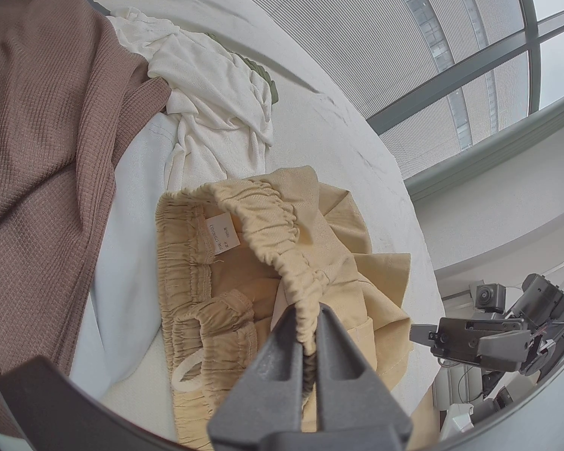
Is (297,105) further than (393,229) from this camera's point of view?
No

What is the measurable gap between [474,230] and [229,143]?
2.195 metres

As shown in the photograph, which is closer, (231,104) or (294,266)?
(294,266)

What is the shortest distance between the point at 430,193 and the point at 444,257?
2.211 ft

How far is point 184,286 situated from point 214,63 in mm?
225

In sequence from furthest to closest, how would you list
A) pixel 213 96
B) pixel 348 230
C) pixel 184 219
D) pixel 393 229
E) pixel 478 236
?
pixel 478 236 → pixel 393 229 → pixel 348 230 → pixel 213 96 → pixel 184 219

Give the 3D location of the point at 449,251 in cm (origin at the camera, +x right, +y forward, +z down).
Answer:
(160.9, 149.0, 29.9)

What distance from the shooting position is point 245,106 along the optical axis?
0.185 metres

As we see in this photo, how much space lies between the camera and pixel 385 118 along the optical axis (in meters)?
1.198

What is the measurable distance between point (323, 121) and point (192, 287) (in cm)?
50.0

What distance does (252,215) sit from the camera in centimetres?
8.0

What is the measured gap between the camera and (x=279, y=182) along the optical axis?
0.094m

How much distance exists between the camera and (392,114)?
115.6cm

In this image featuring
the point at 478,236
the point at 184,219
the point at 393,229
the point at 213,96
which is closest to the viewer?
the point at 184,219

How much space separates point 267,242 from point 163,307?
0.097 meters

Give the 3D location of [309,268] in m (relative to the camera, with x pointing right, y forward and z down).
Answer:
(0.012, 0.086, 0.019)

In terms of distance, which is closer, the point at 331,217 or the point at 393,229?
the point at 331,217

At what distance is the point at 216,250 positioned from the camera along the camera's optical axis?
0.138 meters

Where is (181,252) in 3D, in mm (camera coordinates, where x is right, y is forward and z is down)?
(-70, 130, 20)

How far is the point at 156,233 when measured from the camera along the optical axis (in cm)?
12.5

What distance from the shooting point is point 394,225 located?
0.589 meters

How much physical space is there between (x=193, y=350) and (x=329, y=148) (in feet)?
1.464

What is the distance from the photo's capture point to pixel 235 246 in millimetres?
141
